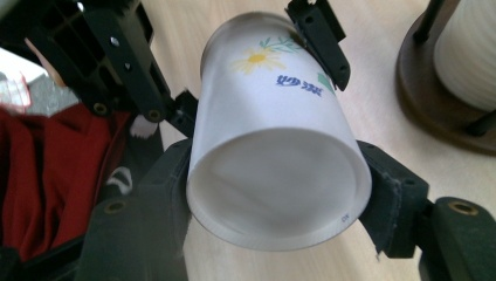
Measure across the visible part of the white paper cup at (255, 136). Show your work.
True size: about 8.4 cm
Edges: (211, 37), (305, 246)
Size in pixels = sqrt((305 - 211)^2 + (246 - 37)^2) = 229 px
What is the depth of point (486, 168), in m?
0.139
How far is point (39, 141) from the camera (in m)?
0.286
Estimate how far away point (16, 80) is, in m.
1.342
